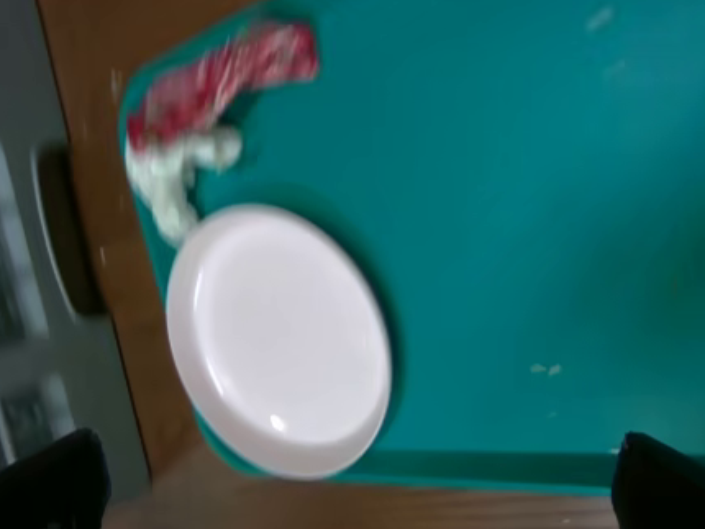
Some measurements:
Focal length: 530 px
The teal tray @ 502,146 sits 217 mm from the gripper's fingertips.
